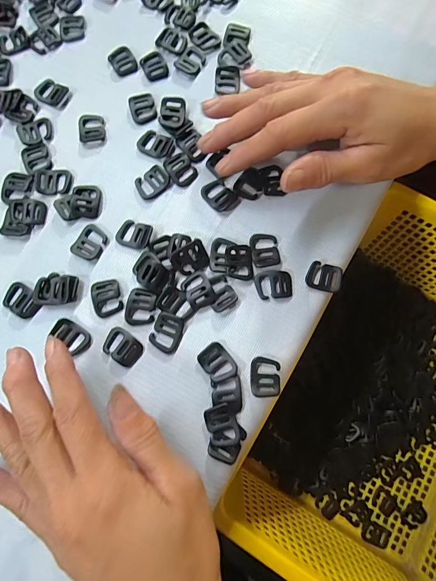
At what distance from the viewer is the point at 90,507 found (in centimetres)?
14.5

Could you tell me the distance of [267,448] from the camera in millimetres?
321

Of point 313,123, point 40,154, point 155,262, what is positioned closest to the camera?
point 313,123

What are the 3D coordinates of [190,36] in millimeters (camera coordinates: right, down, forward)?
(-21, -193, 254)

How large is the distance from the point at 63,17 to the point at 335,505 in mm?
474

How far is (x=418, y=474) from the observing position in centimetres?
32.2

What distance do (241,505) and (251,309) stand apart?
15.0 centimetres

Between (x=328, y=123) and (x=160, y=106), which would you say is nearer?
(x=328, y=123)

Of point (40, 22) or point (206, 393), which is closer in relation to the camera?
point (206, 393)

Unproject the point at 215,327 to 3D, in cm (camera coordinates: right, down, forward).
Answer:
(-0.2, 2.3, 21.2)

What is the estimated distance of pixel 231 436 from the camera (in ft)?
0.643

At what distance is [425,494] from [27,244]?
1.331 ft

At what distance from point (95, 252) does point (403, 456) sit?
1.113 ft

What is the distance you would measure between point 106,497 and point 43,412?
2.03 inches

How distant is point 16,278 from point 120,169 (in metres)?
0.100

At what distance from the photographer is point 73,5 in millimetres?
264

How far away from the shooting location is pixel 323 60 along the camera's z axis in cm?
25.4

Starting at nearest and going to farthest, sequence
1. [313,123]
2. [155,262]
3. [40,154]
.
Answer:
1. [313,123]
2. [155,262]
3. [40,154]

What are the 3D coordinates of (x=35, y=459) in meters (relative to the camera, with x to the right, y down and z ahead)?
(-0.086, 0.079, 0.158)

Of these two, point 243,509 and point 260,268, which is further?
point 243,509

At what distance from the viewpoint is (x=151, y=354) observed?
0.208 m

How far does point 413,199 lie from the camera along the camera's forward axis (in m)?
0.285

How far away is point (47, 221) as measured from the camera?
0.228 metres
